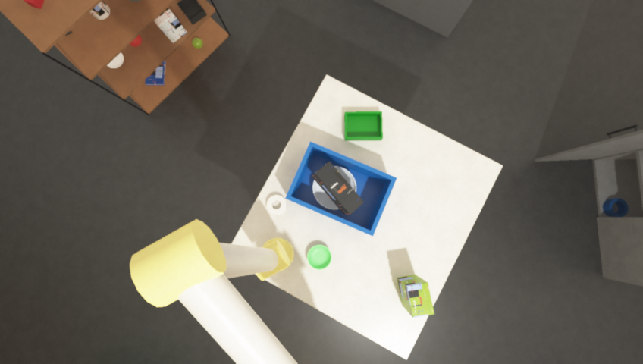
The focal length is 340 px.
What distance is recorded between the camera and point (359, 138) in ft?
3.82

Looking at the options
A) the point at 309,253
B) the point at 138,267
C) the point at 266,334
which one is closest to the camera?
the point at 138,267

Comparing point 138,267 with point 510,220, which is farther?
point 510,220

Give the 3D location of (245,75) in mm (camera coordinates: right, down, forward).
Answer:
(-500, -700, 2201)

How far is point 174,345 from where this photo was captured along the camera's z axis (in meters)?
2.03

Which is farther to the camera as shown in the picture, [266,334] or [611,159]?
[611,159]

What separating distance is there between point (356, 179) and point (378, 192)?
0.09 m

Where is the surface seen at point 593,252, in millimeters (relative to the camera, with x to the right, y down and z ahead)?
(1667, 435, 2056)

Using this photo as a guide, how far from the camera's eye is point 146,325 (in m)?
2.04

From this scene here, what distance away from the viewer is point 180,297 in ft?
1.48

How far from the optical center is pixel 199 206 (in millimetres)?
2115

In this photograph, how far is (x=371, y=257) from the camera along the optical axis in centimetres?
115.5

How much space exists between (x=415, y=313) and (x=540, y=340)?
154.9 centimetres

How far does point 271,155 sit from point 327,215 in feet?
3.85

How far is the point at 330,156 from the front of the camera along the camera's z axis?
43.59 inches

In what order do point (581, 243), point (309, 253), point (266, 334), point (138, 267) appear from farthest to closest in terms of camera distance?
point (581, 243)
point (309, 253)
point (266, 334)
point (138, 267)

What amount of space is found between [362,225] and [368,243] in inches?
2.56

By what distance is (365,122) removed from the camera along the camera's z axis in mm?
1201

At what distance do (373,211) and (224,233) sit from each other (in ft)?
4.06

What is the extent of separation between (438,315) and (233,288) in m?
1.87

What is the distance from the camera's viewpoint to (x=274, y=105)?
2.18 metres

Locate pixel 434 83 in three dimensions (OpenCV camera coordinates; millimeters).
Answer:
(737, -638, 2179)
